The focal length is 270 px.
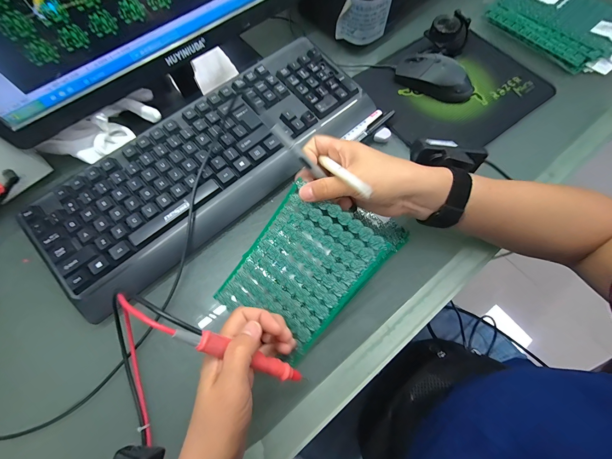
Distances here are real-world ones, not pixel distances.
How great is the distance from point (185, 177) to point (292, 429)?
0.972 ft

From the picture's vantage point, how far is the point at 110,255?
0.29 meters

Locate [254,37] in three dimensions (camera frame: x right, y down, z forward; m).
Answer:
(-0.089, -0.330, 0.458)

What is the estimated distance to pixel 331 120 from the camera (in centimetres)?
36.8

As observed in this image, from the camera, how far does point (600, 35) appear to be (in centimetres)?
42.5

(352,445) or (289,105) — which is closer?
(289,105)

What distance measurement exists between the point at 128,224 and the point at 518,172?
1.654 ft

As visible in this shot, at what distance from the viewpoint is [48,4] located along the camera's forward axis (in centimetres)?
25.2

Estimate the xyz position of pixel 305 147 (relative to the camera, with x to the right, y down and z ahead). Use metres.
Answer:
(0.000, -0.086, 0.281)

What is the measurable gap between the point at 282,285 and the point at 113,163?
252 mm

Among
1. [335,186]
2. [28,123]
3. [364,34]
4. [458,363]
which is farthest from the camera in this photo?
[364,34]

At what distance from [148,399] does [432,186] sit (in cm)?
34.5

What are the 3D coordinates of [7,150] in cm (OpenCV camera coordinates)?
(-35.0, -9.3, 31.4)

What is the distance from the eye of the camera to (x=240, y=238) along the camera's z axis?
1.087 ft

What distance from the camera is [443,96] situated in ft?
1.29

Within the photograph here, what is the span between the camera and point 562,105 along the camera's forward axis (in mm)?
399

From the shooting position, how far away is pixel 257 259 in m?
0.29

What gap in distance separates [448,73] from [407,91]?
5.7 cm

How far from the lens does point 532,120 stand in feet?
1.29

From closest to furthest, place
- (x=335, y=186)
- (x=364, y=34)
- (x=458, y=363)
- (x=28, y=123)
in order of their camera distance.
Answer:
(x=335, y=186) < (x=28, y=123) < (x=458, y=363) < (x=364, y=34)

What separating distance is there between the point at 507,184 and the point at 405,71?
234mm

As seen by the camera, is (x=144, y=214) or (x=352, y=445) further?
(x=352, y=445)
